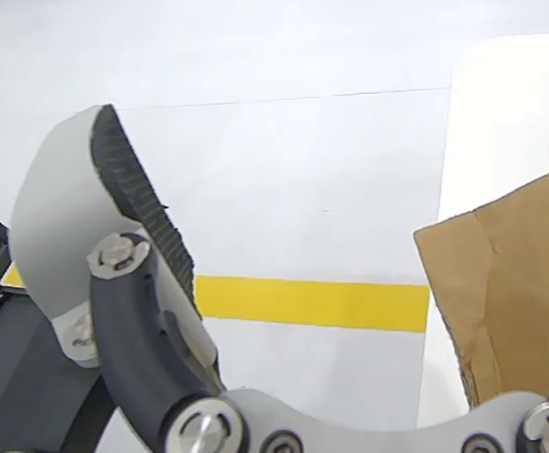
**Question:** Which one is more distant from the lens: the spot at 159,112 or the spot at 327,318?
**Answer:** spot at 159,112

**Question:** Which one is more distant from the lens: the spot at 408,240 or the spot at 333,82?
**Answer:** spot at 333,82

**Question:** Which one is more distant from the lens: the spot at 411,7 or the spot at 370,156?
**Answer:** spot at 411,7

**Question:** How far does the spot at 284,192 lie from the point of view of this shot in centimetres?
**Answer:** 128

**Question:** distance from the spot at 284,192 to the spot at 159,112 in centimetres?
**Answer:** 63

